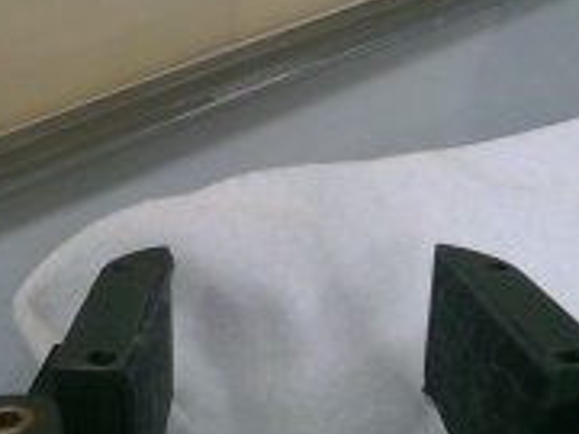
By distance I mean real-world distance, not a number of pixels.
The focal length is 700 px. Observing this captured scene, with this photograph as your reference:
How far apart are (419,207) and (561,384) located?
6.3 centimetres

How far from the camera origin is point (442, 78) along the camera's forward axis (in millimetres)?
173

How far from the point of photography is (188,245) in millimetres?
104

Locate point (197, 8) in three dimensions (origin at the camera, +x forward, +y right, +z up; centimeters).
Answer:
(14.9, -2.0, 4.4)

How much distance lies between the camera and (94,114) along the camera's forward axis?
0.494 ft

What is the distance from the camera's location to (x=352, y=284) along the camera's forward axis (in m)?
0.109

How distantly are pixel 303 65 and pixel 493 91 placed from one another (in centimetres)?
4.5

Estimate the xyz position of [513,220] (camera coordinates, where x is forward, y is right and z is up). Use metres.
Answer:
(0.132, 0.041, -0.001)

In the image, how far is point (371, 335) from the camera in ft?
0.341

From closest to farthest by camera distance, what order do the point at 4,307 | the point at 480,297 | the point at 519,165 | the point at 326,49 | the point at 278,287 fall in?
the point at 480,297 → the point at 278,287 → the point at 4,307 → the point at 519,165 → the point at 326,49

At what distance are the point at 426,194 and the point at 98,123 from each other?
0.071 m

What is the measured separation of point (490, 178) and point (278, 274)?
0.060 m

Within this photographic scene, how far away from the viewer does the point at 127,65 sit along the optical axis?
15.0cm

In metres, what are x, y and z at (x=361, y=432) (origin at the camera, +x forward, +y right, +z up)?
(0.097, 0.010, -0.030)

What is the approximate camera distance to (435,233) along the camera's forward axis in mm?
125

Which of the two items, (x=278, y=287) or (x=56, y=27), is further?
(x=56, y=27)

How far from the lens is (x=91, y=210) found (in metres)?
0.141

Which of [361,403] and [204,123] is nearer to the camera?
[361,403]

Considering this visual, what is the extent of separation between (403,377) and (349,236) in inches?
0.99

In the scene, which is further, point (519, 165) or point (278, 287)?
point (519, 165)

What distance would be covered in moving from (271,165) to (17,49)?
0.056m

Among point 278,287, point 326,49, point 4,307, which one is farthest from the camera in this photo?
point 326,49

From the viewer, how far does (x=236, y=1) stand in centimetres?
15.4
